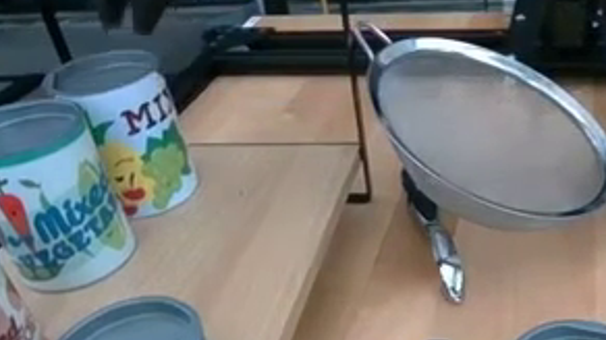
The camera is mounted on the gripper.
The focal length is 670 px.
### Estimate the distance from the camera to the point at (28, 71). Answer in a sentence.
Relative to the camera, the point at (28, 71) sits at a depth of 321.8 centimetres.

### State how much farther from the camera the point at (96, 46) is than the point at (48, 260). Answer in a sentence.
How much farther the point at (96, 46) is than the point at (48, 260) from the camera: 291.0 centimetres.

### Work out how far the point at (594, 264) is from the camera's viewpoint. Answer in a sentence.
The estimated depth of the point at (594, 264) from the camera is 38.8 centimetres.

